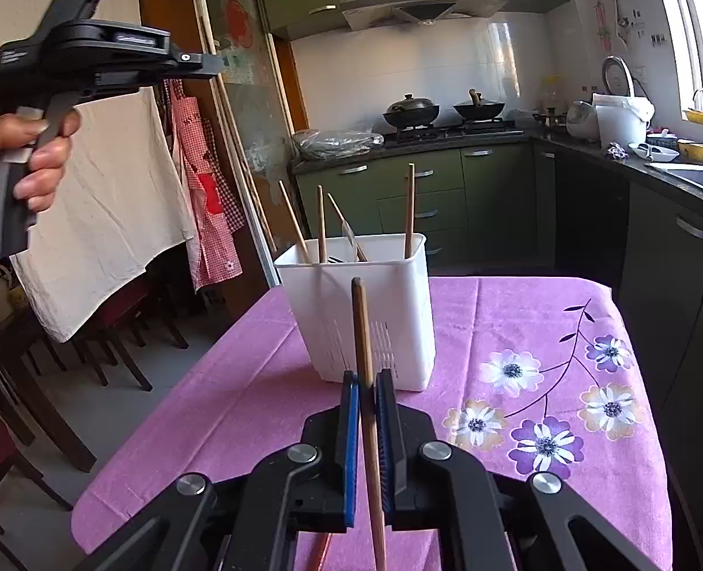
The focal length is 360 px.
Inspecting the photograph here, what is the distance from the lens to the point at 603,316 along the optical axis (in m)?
0.386

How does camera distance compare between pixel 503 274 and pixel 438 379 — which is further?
pixel 503 274

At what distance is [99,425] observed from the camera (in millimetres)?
1453

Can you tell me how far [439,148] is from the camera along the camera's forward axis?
1.675 m

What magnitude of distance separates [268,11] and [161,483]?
2172mm

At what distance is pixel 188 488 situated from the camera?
65 millimetres

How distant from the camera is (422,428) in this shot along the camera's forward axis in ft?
0.298

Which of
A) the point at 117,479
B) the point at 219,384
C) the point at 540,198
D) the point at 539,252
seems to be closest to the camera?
the point at 117,479

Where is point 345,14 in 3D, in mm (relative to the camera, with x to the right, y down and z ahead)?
(-43, -1430, 1465)

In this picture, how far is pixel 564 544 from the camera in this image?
44 millimetres

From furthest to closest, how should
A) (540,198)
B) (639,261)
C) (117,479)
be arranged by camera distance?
(540,198)
(639,261)
(117,479)

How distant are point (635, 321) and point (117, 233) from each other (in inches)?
67.37

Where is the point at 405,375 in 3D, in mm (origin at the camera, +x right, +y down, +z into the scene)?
(56, 93, 357)

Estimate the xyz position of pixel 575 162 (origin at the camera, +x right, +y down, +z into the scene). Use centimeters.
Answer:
(88.0, -49.9, 113.9)

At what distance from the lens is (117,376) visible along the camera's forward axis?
183.1cm

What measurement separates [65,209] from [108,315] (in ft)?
3.059

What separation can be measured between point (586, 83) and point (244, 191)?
1.929m

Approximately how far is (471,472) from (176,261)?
2.438 metres

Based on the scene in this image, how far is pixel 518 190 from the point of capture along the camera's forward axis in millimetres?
1707

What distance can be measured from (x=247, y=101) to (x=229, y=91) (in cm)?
16.3

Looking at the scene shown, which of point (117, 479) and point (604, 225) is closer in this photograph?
point (117, 479)

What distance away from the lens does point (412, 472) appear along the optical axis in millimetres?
76

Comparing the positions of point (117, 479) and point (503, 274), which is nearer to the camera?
point (117, 479)
